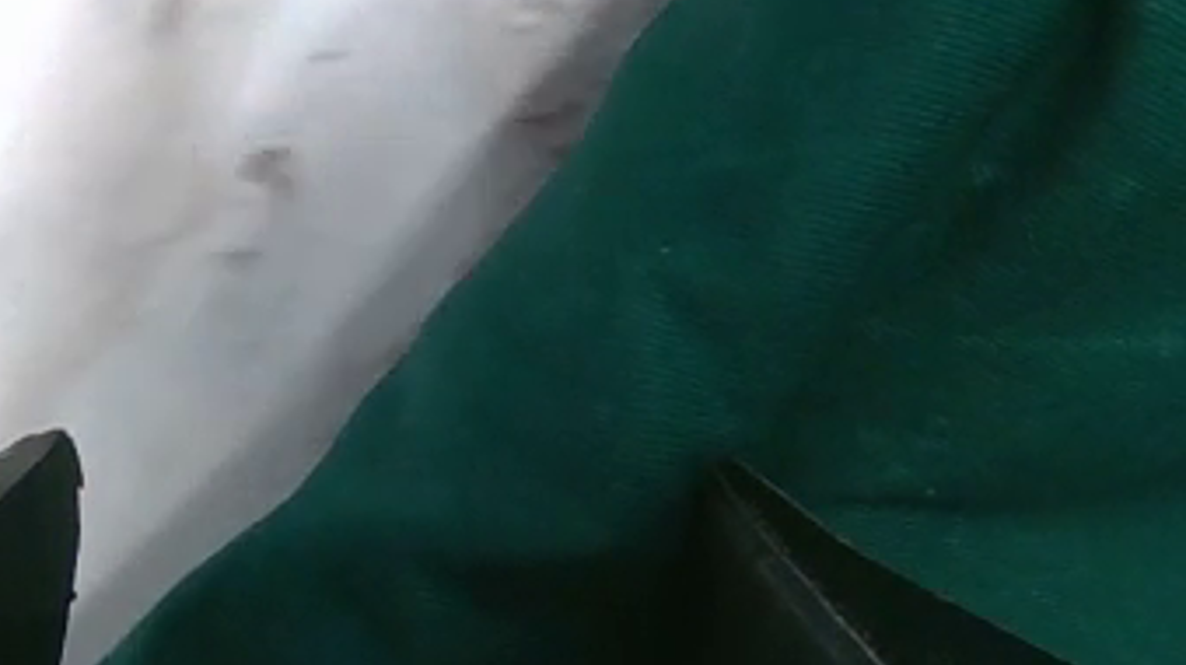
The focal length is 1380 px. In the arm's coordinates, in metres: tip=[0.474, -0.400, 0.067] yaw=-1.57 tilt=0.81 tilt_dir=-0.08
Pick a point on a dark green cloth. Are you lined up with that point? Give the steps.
Dark green cloth: at (1058, 194)
Spot straight below the gripper: (364, 463)
Gap right in the picture ≈ 0.079 m
Gap up in the picture ≈ 0.030 m
Picture right, in the arm's axes = (cos(yaw), sin(yaw)) = (cos(-1.57), sin(-1.57)) = (0.001, -1.000)
Picture up, in the arm's axes = (-sin(yaw), cos(yaw)) = (1.000, 0.001)
Move = gap right × picture right + gap up × picture up = 0.079 × (0.001, -1.000) + 0.030 × (1.000, 0.001) = (0.030, -0.079) m
Target = tip + move = (0.474, -0.400) + (0.030, -0.079) = (0.504, -0.479) m
Distance to move = √(0.030² + (-0.079)²) = 0.085 m
Lined up (within 0.02 m)? 0.085 ≥ 0.02, so no
